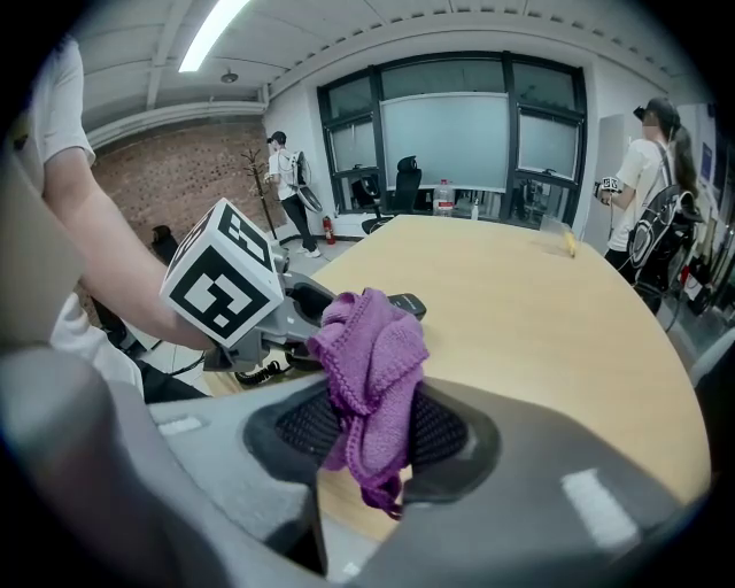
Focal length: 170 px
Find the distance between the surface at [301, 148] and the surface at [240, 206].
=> About 1.28 m.
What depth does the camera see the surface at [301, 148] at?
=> Roughly 2.04 m from the viewpoint.
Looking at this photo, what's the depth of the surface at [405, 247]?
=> 0.52 m or so.
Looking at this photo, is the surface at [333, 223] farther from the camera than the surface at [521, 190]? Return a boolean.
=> true
